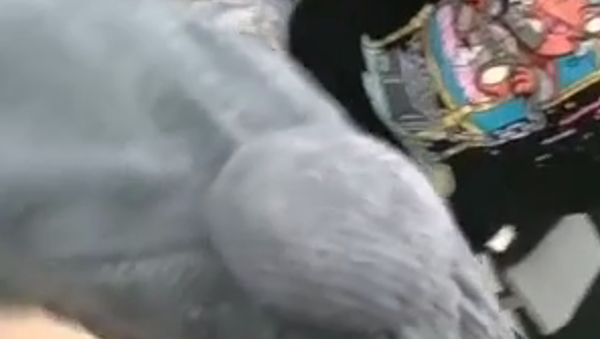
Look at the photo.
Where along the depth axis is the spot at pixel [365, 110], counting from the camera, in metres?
0.758 m
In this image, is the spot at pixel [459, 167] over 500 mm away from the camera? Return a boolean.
True
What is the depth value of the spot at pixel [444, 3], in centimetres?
71.0 cm
